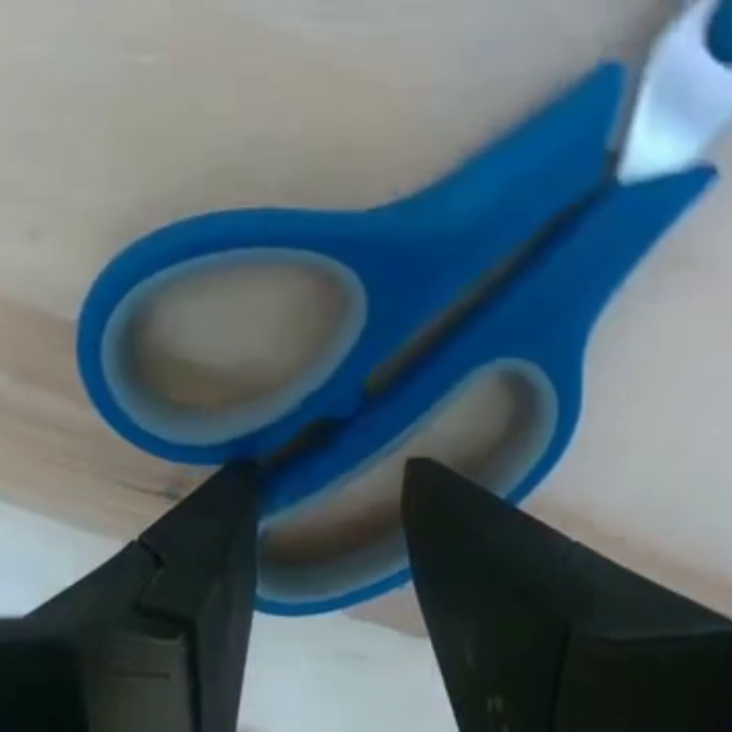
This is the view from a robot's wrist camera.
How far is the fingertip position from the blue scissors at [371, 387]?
1.8 centimetres
